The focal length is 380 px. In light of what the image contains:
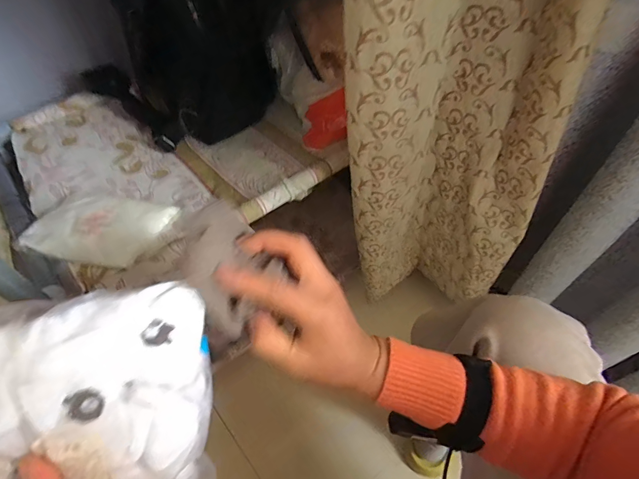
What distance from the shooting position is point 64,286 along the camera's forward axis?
1.455 feet

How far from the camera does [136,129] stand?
2.127ft

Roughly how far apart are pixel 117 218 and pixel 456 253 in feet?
1.836

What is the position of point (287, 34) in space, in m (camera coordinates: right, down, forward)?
(-0.048, -0.308, 0.575)

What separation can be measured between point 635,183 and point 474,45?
244mm

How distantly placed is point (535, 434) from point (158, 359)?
282 mm

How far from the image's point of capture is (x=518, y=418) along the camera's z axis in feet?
0.971

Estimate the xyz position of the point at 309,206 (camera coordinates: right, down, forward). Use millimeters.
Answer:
(-27, -88, 1007)

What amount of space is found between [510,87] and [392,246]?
11.42 inches

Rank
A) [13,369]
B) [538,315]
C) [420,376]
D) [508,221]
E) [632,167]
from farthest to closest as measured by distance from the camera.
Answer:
[508,221] → [632,167] → [538,315] → [420,376] → [13,369]

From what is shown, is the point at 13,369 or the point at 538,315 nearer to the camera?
the point at 13,369

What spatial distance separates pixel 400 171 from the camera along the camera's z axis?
49.2cm

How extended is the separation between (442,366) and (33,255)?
47.7 centimetres

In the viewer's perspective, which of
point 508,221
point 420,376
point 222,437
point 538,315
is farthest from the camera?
point 222,437

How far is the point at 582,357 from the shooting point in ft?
1.219

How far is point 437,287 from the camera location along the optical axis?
0.819 meters

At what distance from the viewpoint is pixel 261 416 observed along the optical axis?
76.3 cm

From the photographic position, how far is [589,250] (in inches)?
21.01

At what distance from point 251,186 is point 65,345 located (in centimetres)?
34.6

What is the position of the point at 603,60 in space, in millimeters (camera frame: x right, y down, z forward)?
(321, -202, 432)

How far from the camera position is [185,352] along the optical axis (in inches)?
10.49

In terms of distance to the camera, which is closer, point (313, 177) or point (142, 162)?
point (313, 177)

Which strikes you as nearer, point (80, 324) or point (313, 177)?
point (80, 324)
